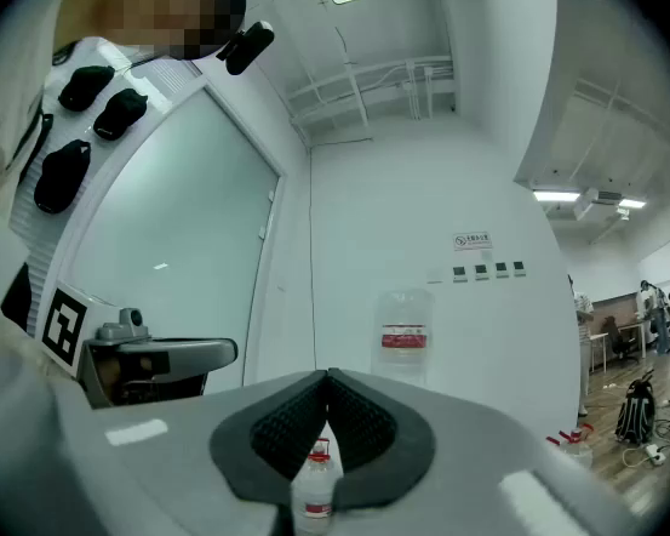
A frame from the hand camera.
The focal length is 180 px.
Query: camera to the top bottle seen at [404, 334] distance pls
Measure in metres. Answer in JSON.
Result: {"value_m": 0.74}
Query: camera to point [336, 221] distance pls
Measure in metres. Answer in JSON.
Result: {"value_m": 1.41}
Query: camera to point [288, 142] distance pls
Measure in metres. Answer in JSON.
Result: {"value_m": 1.60}
